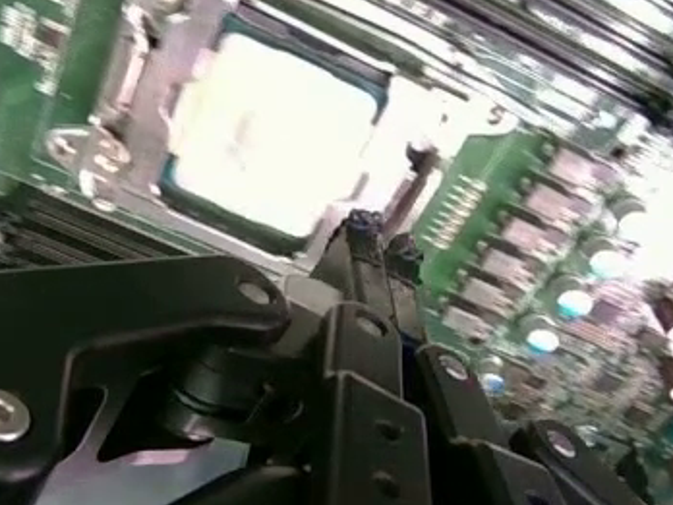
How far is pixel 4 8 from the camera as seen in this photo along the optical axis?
183mm

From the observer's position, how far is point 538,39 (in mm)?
179

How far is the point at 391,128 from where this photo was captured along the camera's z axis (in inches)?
7.36

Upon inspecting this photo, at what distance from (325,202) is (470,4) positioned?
2.24 inches

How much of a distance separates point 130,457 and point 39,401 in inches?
1.17

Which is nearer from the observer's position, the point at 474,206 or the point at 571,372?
the point at 474,206

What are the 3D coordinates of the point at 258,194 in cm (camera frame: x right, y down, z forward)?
(-2.0, -1.4, 19.6)

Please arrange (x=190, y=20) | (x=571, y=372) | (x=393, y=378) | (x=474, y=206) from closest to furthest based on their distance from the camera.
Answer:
(x=393, y=378)
(x=190, y=20)
(x=474, y=206)
(x=571, y=372)

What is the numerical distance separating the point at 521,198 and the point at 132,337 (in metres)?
0.132

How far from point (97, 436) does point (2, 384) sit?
0.96 inches

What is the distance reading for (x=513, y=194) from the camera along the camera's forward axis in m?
0.201

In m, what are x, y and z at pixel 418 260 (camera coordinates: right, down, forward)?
(0.016, 0.002, 0.156)

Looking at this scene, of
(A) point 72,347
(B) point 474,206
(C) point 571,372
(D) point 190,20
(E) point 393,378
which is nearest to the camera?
(A) point 72,347

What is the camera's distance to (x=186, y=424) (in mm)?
106

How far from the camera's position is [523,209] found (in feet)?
0.659

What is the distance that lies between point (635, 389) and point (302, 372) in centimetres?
15.6

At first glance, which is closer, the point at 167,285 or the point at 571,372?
the point at 167,285

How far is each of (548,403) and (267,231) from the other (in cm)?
10.4

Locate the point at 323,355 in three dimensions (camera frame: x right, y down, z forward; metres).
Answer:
(-0.002, 0.014, 0.108)

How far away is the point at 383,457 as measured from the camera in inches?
3.34

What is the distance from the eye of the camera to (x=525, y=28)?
178mm

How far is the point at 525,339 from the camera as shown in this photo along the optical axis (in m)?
0.217
